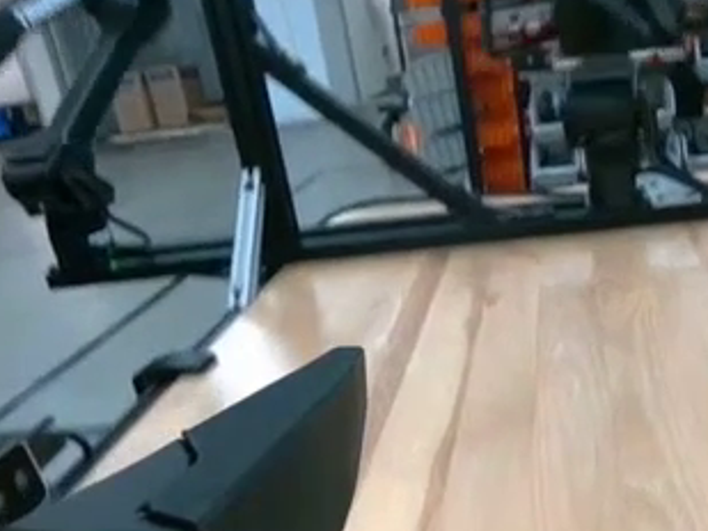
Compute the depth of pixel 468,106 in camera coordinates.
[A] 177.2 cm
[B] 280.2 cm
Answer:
B
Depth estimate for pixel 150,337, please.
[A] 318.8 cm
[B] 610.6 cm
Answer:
A
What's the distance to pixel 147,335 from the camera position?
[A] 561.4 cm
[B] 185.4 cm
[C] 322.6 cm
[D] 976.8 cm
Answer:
C
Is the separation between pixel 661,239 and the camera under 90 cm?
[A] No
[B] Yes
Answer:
B
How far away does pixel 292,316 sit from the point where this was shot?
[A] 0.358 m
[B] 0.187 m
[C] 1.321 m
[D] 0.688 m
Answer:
D
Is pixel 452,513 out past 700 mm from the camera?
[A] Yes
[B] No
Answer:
B
